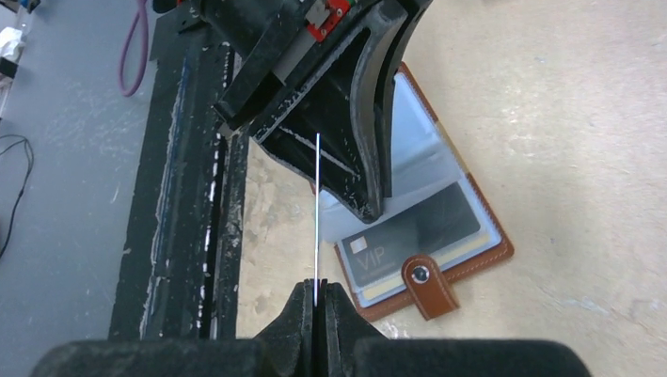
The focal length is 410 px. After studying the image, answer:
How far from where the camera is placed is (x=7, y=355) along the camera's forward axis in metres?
0.439

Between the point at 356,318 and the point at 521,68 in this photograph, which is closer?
the point at 356,318

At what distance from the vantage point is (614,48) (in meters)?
0.244

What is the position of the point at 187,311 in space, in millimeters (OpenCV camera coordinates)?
(-123, 103, 336)

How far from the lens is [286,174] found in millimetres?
336

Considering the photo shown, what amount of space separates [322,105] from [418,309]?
137 millimetres

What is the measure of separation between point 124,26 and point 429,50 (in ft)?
1.472

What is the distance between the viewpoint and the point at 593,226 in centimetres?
21.8

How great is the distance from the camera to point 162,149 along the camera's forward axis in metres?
0.421

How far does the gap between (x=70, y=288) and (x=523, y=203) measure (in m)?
0.443

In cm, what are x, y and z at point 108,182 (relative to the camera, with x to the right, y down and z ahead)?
(-25.2, -0.6, 45.0)

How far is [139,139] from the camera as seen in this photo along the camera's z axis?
446 millimetres

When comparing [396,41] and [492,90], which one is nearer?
[396,41]

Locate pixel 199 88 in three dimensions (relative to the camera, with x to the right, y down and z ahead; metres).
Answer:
(-0.140, -0.104, 0.428)

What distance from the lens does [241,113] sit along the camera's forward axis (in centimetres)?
19.3

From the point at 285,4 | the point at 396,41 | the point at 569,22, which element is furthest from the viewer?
the point at 569,22

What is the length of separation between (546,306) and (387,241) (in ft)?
0.316

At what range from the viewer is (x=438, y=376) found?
0.032 m

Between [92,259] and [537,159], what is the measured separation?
0.423m

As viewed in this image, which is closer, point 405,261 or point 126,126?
point 405,261

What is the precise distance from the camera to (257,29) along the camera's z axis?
170 millimetres

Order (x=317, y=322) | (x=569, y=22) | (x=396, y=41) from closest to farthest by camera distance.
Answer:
(x=317, y=322), (x=396, y=41), (x=569, y=22)
